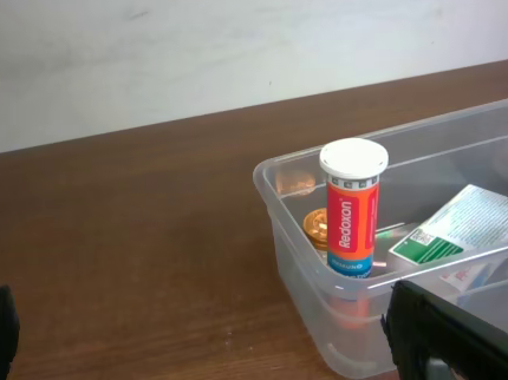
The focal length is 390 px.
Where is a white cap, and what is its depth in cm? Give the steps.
Pixel: (352, 157)
Edges: (320, 158), (388, 158)
Size in the image = 388 − 320 = 68 px
Real size ≈ 3.4 cm
Depth = focal length × real size ÷ size in the image = 390 × 3.4 ÷ 68 = 19.5 cm
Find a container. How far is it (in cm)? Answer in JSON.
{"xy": [473, 145], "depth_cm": 31.4}
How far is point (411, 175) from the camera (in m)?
0.322
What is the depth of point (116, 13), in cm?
55.3
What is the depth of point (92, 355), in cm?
28.6
